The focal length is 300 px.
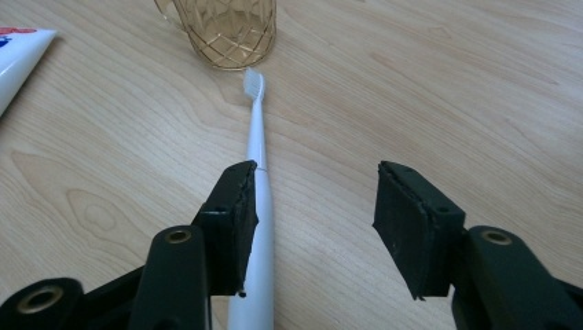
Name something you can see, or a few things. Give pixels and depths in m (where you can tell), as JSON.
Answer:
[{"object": "toothbrush", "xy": [257, 180]}, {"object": "cup", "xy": [227, 30], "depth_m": 0.211}]

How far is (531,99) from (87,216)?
1.111 ft

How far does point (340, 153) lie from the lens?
0.705ft

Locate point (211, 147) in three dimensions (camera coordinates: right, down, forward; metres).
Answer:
(-0.057, -0.013, 0.217)

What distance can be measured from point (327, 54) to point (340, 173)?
0.354 ft

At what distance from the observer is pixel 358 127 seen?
0.22 metres

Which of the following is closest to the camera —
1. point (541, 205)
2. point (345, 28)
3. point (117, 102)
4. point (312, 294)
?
point (312, 294)

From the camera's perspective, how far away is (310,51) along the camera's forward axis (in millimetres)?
252

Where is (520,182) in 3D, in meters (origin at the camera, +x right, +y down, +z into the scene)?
(0.161, 0.011, 0.207)

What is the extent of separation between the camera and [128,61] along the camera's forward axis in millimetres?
248

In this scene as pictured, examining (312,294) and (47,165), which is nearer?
(312,294)

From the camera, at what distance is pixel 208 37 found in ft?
0.72

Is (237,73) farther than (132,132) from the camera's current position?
Yes

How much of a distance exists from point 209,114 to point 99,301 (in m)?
0.18

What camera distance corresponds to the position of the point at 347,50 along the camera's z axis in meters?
0.25

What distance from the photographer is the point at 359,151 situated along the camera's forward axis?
0.708 ft

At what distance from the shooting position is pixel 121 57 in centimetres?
24.9

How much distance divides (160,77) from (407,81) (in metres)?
0.20
